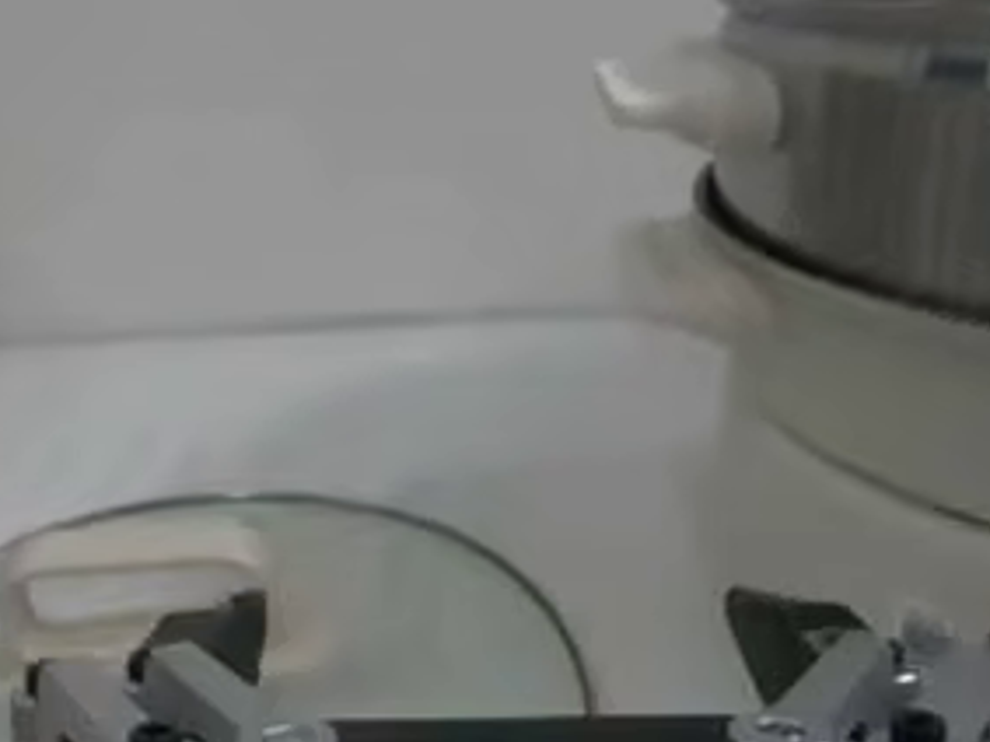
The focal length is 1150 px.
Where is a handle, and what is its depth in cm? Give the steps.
Location: (683, 89)
Edges: (599, 96), (778, 96)
Size in pixels = 778 - 599 = 179 px
Physical size ≈ 5.0 cm
Distance = focal length * physical size / size in pixels = 1150 * 5.0 / 179 = 32.1 cm
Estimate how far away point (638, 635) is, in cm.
41.0
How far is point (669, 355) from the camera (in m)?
0.637
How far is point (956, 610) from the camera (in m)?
0.303
